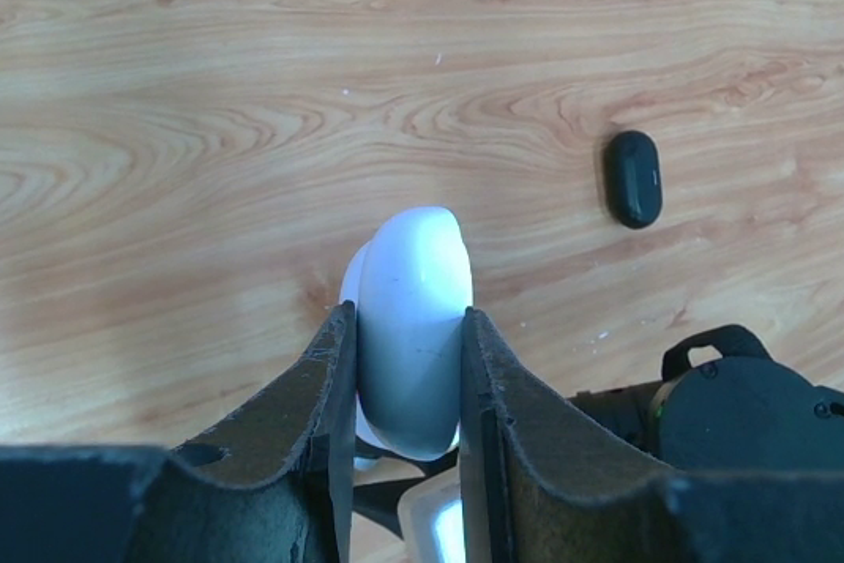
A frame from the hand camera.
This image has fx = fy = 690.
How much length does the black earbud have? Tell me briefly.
Roughly 6.7 cm.
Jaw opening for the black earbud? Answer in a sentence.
It measures about 3.9 cm.
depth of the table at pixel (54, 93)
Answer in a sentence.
It's 31.2 cm away.
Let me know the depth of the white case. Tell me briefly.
13.5 cm from the camera.
